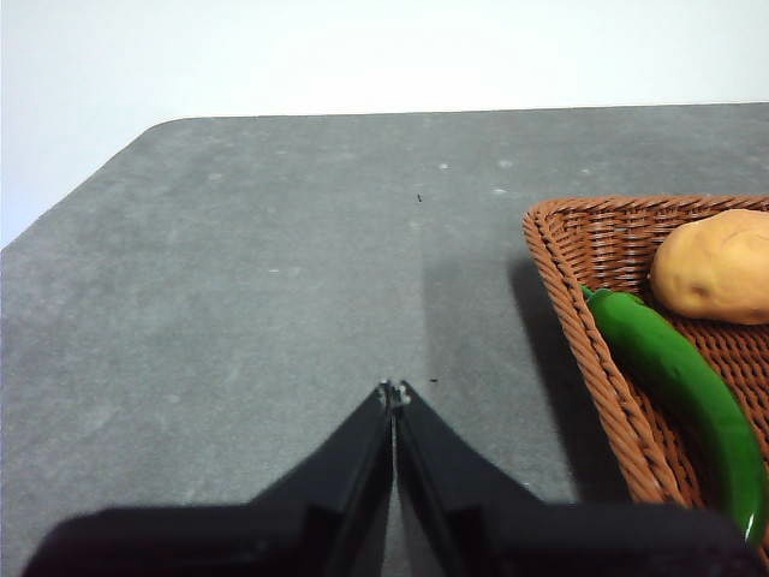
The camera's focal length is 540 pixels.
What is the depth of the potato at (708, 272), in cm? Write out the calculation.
True size ≈ 5.6 cm
Opposite edges: (708, 218), (708, 317)
Size in the image = 317 - 218 = 99 px
Depth = focal length × true size / size in the image = 540 × 5.6 / 99 = 30.5 cm
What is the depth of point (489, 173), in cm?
56.1
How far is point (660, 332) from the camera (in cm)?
26.7
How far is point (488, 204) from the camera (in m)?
0.500
